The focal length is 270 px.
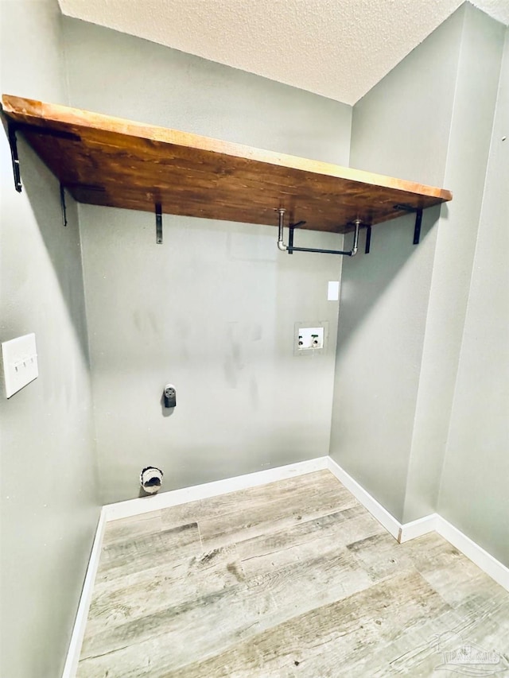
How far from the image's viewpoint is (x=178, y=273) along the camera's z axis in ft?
4.94

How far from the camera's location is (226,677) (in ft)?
3.09

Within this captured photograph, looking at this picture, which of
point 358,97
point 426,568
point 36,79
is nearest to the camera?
point 36,79

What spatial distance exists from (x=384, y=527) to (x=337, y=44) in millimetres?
2561

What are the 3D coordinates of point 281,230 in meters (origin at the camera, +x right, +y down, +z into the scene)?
(0.15, -0.58, 1.43)

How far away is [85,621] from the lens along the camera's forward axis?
1.09m

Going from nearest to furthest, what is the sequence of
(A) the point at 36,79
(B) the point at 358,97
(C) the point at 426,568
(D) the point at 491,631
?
(A) the point at 36,79
(D) the point at 491,631
(C) the point at 426,568
(B) the point at 358,97

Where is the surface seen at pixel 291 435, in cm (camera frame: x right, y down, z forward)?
(27, 70, 196)

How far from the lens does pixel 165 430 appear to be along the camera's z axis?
1.63m

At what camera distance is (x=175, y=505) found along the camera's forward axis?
171 cm

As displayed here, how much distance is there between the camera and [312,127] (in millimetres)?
1633

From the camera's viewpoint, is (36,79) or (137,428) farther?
(137,428)

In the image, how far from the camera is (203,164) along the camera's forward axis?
0.90 metres

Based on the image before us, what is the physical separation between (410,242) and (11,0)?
5.33ft

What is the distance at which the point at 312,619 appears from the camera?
1.12 metres

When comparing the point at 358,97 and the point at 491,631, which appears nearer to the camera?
the point at 491,631

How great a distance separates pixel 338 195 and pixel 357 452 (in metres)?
1.55

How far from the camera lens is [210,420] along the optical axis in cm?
172

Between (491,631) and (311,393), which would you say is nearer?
(491,631)

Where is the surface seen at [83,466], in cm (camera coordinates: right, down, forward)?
(-77, 57, 121)

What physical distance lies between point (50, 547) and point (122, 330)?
3.07ft

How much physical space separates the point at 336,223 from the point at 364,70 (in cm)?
78

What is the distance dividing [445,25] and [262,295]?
1.47 metres
